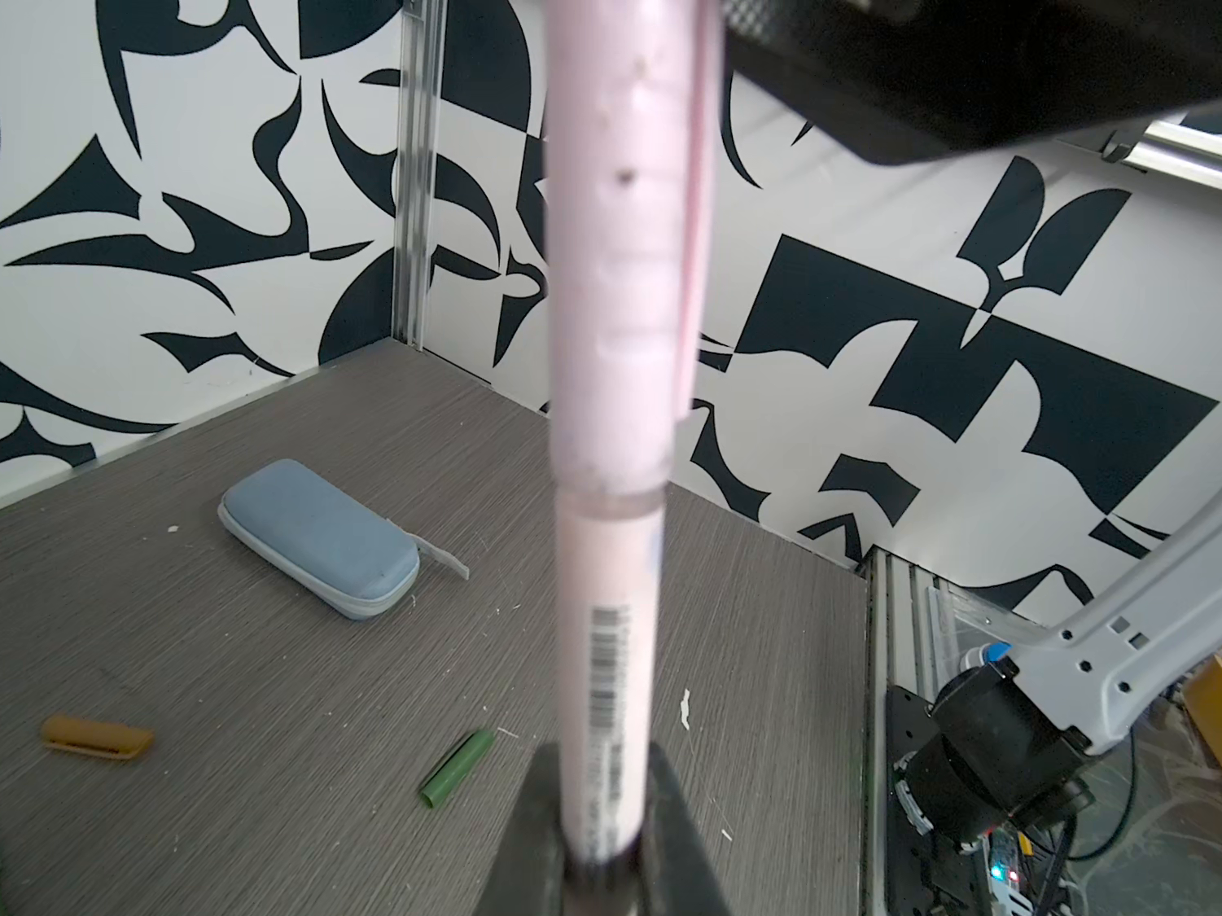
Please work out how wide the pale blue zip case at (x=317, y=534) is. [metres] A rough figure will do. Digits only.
0.08

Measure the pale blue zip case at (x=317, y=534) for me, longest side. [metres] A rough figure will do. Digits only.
0.18

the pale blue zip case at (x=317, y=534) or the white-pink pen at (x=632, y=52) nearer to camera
white-pink pen

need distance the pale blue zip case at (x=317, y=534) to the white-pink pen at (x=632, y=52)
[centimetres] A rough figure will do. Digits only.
48

